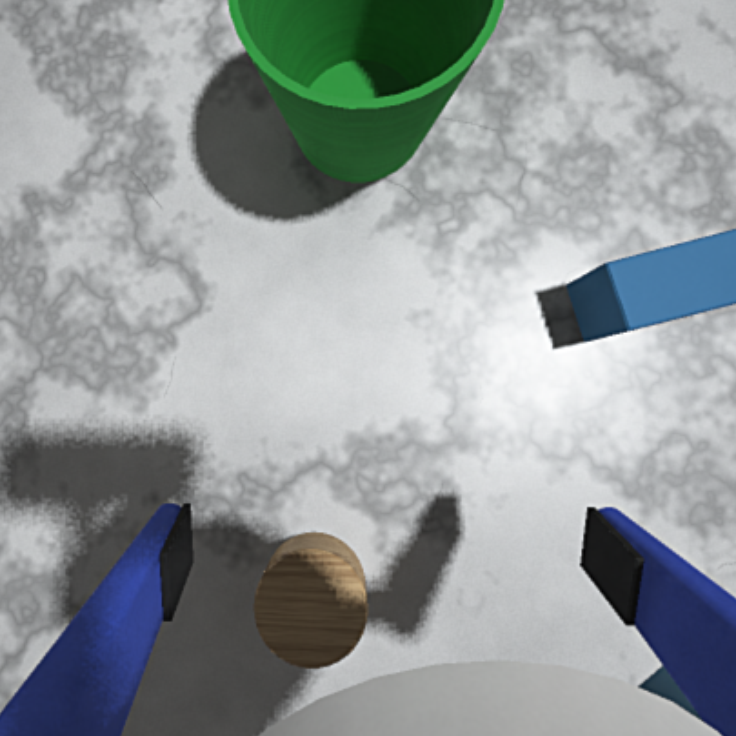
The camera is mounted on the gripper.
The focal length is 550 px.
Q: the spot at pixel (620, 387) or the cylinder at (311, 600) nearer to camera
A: The cylinder at (311, 600), I think.
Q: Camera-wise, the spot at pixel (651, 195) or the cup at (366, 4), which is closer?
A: the cup at (366, 4)
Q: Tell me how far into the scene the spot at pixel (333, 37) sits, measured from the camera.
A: Roughly 21.9cm.
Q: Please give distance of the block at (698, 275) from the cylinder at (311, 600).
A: ~17.6cm
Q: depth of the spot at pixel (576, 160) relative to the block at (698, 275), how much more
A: 3.9cm more distance.
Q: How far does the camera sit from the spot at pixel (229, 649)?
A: Roughly 22.0cm from the viewpoint.
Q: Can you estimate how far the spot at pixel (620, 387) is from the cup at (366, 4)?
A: It comes to 18.2cm.
